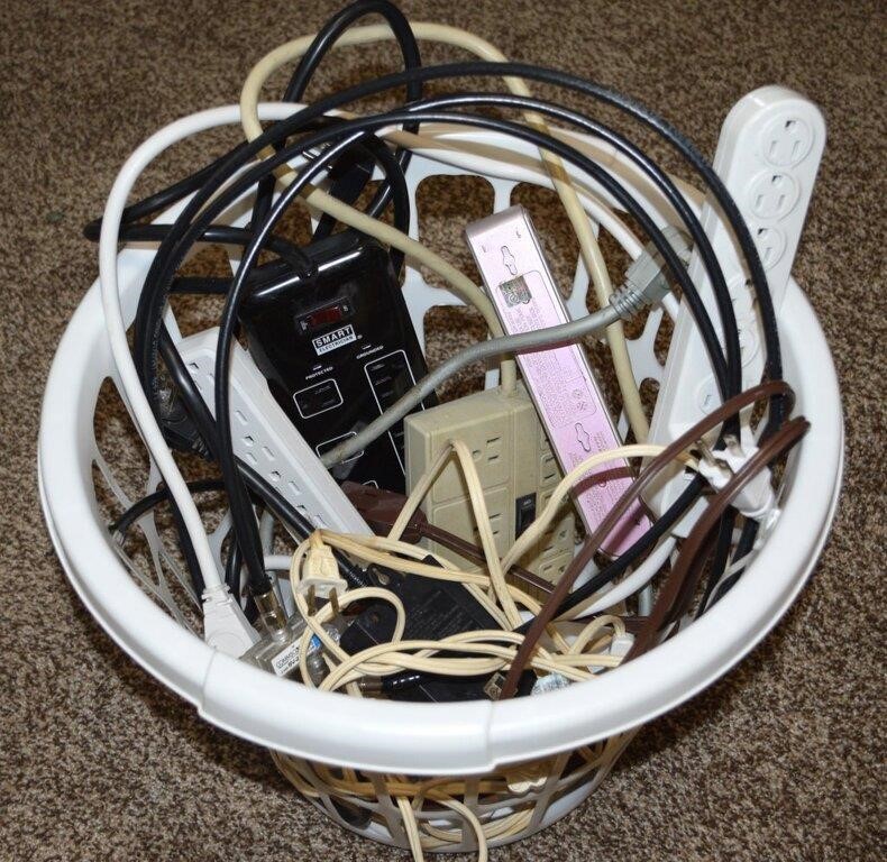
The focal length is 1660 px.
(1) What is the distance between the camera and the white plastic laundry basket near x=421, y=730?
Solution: 776 millimetres.
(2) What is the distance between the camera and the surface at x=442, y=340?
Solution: 1297 millimetres.
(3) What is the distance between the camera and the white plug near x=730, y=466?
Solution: 869 millimetres.
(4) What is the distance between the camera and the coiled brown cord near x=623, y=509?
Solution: 845 millimetres.
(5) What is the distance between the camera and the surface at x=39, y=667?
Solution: 1139 millimetres.
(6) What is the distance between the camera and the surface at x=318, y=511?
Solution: 1019 millimetres.
